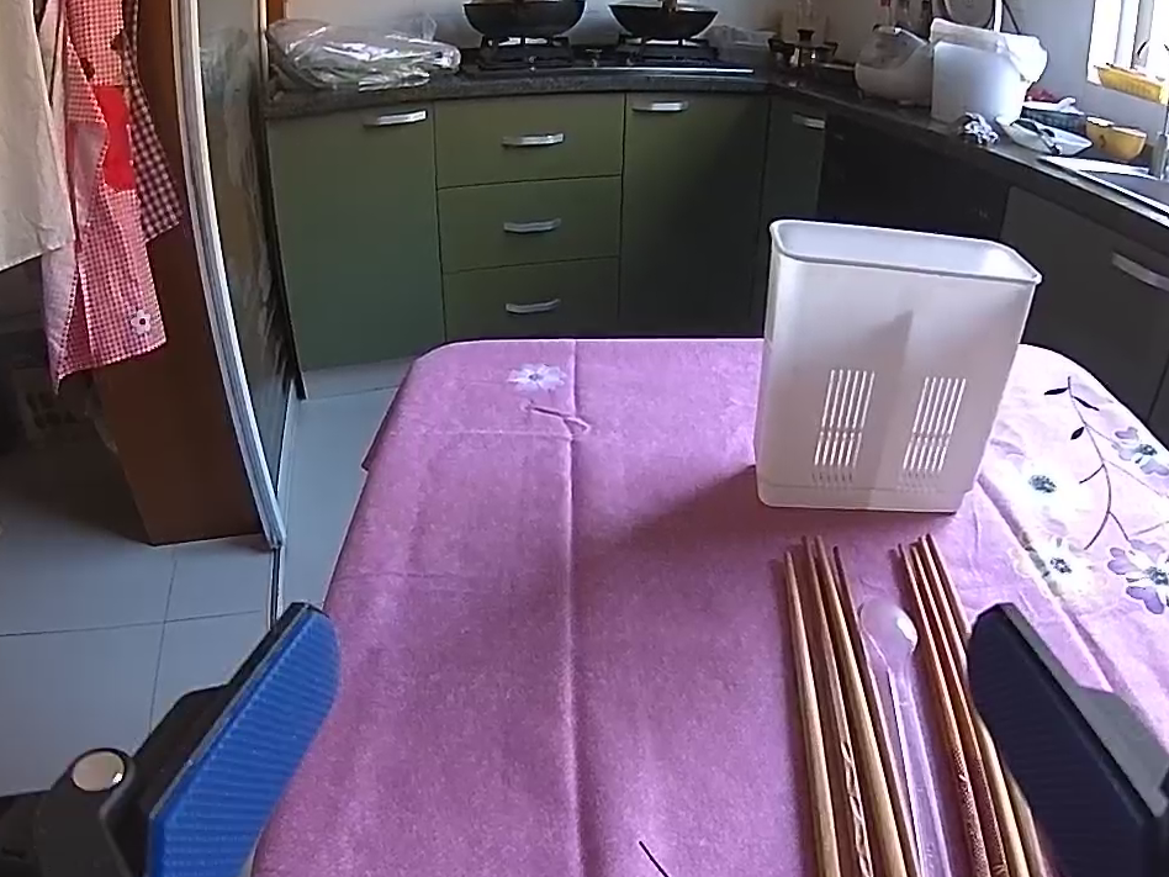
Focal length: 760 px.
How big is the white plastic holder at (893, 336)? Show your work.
Actual size: about 16.5 cm
Edge pixels: (884, 510), (906, 232)
Size in the image = sqrt((906 - 884)^2 + (510 - 232)^2) = 279 px
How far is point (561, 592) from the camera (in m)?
0.38
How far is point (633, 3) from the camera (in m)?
1.90
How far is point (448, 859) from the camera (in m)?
0.25
